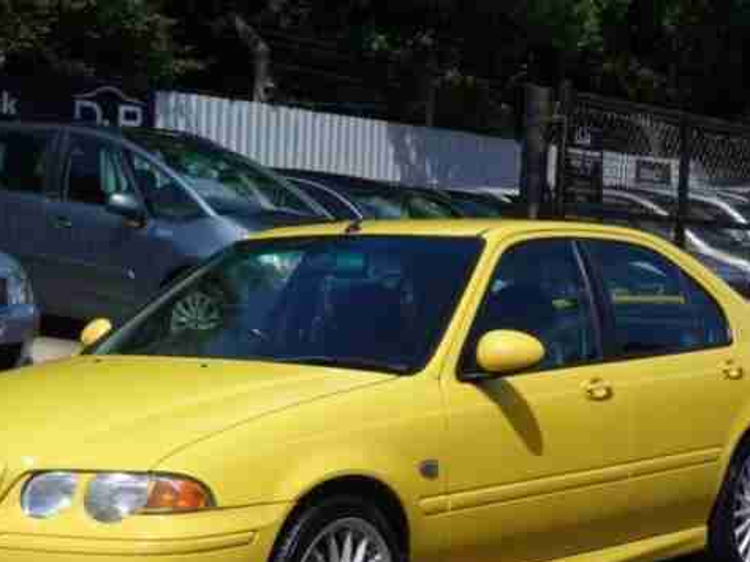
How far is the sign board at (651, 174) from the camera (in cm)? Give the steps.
Edges: (634, 171), (674, 173)
True size ≈ 33.6 cm
Size in the image = √((674 − 634)² + (173 − 171)²) = 40 px
Focal length ≈ 2020 px
Depth = focal length × true size / size in the image = 2020 × 33.6 / 40 = 1696.8 cm
